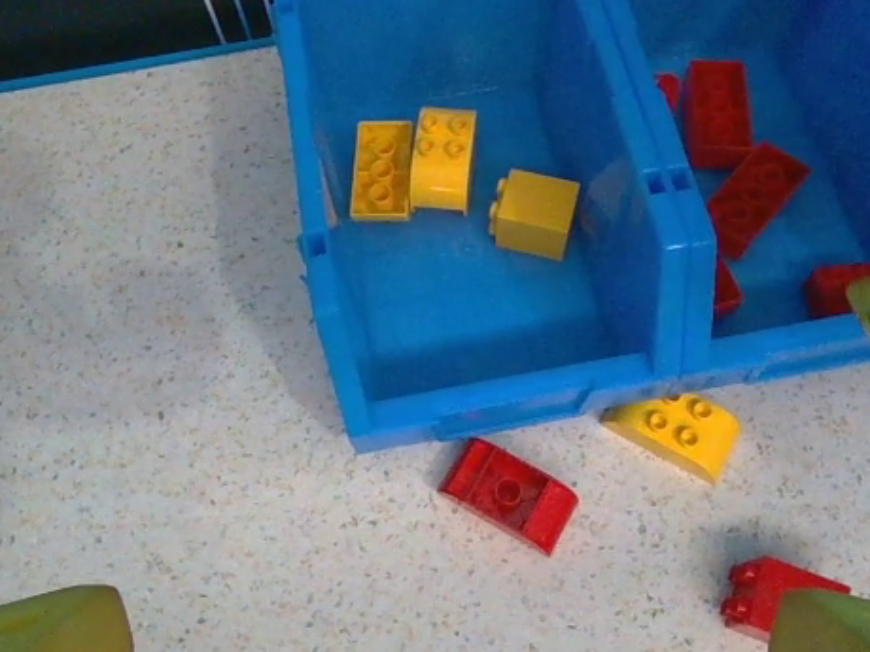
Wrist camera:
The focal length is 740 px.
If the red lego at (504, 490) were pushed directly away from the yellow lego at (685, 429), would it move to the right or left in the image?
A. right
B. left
B. left

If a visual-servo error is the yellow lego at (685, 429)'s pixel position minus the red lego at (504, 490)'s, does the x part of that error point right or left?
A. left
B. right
B. right

